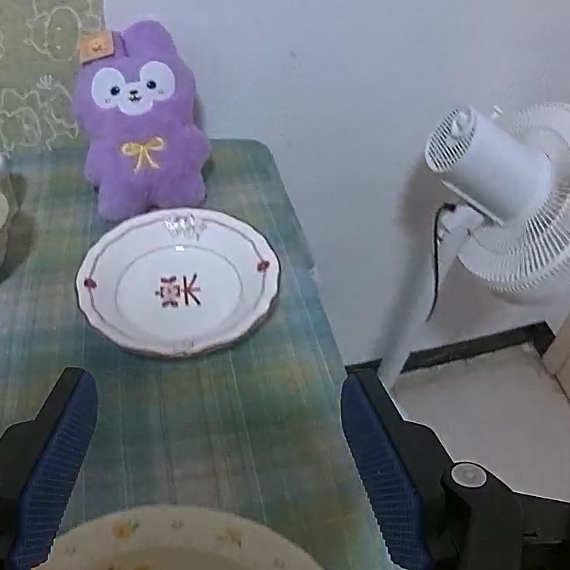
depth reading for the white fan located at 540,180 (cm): 51
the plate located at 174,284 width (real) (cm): 17
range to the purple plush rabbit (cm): 49
